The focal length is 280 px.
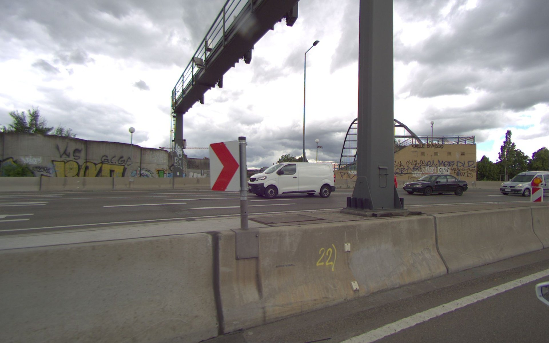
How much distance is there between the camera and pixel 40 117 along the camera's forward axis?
21656mm

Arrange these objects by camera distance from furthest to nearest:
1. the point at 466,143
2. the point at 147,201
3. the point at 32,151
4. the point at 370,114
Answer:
the point at 466,143 > the point at 32,151 > the point at 147,201 > the point at 370,114

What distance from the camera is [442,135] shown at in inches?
1198

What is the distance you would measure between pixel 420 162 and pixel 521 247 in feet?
89.7

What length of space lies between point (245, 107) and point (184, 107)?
58.7 feet

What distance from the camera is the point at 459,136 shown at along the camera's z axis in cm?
3027

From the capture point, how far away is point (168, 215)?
28.1 feet

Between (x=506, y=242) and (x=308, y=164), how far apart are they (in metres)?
10.5

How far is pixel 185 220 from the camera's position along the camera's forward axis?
789cm

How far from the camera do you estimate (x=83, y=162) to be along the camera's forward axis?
22683 mm

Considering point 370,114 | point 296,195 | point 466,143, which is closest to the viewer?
point 370,114

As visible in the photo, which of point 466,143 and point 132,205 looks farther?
point 466,143

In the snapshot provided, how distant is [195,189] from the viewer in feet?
58.7

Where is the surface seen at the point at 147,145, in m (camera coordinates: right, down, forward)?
(-12.57, -2.61, 27.49)

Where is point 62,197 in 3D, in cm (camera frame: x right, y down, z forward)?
(-937, 103, 1234)

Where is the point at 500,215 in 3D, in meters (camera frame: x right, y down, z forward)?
(4.40, 0.78, 5.53)

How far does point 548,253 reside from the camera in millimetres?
5487

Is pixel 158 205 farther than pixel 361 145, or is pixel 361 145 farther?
pixel 158 205

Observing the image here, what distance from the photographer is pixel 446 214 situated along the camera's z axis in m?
4.59

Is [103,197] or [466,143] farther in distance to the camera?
[466,143]

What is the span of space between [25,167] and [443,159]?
121 feet

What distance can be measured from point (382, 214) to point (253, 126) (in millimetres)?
2562

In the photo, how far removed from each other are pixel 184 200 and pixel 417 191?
52.9ft
